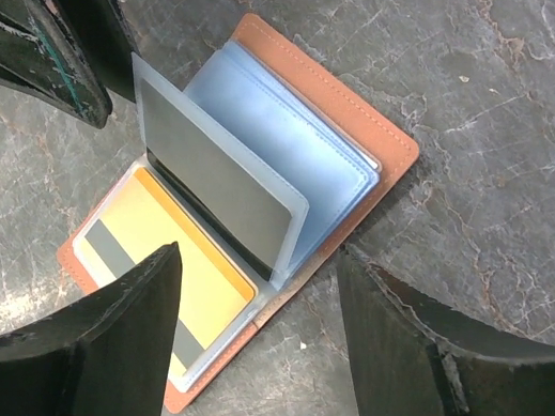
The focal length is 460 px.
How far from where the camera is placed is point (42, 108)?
0.262 m

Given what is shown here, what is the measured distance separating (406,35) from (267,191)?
0.317ft

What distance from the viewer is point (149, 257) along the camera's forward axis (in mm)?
129

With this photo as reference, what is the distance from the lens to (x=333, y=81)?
0.202m

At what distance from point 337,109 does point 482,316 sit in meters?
0.101

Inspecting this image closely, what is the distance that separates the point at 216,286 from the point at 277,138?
0.228ft

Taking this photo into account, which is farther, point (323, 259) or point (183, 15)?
point (183, 15)

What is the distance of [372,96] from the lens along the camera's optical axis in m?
0.200

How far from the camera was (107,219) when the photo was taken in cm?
22.5

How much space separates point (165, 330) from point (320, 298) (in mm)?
89

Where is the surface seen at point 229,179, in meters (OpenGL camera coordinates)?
(-0.018, 0.011, -0.176)

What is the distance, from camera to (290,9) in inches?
8.55

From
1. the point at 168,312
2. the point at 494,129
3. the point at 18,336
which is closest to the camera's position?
the point at 18,336

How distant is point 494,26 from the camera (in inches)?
7.35

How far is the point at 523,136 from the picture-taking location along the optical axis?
7.05 inches

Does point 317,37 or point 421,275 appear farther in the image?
point 317,37

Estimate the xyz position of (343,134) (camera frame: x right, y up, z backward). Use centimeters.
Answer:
(2.8, 3.1, -19.5)

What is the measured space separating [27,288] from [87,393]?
0.695 feet

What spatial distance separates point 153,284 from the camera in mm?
110

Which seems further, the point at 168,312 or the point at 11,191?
the point at 11,191

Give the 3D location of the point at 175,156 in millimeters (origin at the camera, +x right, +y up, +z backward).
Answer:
(-44, 22, -198)

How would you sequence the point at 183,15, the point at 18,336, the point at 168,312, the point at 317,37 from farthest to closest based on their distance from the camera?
the point at 183,15 > the point at 317,37 > the point at 168,312 > the point at 18,336

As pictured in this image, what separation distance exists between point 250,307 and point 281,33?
0.127 m
